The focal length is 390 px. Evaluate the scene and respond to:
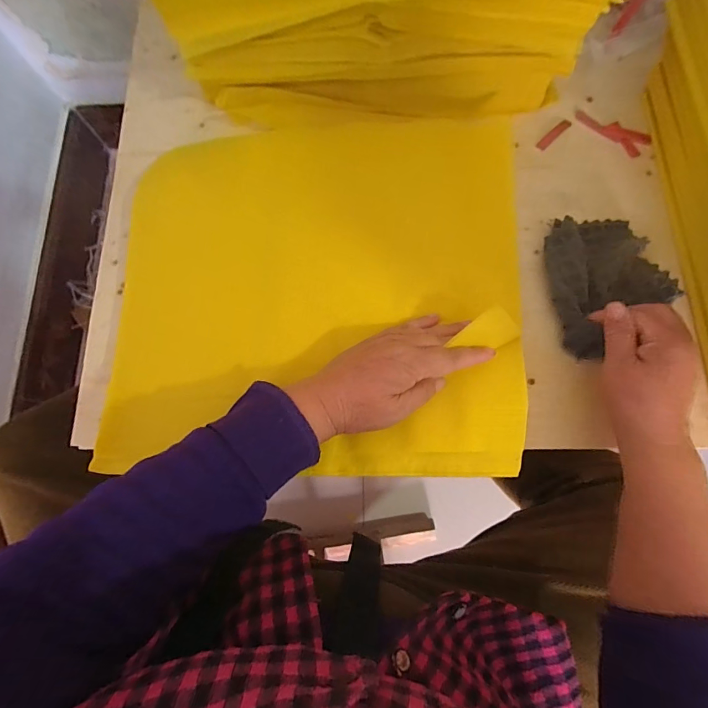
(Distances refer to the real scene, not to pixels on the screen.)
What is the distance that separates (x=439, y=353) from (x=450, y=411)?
2.04 inches

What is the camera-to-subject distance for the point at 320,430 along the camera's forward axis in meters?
0.284

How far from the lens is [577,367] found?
13.53 inches

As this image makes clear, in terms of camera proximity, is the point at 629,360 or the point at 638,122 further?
the point at 638,122

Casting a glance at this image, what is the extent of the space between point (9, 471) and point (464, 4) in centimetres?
58.9

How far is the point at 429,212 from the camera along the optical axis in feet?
1.232

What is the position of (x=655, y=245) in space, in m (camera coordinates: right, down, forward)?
(0.297, -0.106, 0.375)

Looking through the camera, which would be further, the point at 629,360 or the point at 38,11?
the point at 38,11

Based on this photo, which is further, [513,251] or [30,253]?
[30,253]

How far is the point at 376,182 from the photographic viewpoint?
0.393 metres

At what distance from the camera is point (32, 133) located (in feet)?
2.612

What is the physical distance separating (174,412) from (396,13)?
0.392 meters

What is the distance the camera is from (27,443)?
15.59 inches

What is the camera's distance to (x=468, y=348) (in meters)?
0.307

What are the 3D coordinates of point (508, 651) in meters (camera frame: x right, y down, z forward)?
(0.130, 0.249, 0.312)

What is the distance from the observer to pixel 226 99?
0.422 meters

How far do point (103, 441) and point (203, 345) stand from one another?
11.4cm

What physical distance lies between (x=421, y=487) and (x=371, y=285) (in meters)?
0.492

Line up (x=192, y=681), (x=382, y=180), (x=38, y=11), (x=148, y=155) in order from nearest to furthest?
(x=192, y=681) < (x=382, y=180) < (x=148, y=155) < (x=38, y=11)

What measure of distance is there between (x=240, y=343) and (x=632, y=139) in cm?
45.2

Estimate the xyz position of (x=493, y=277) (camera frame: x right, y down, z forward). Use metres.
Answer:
(0.126, -0.068, 0.346)

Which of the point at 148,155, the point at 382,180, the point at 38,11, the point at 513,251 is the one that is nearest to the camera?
the point at 513,251

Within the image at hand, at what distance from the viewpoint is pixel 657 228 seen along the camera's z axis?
37.5 cm
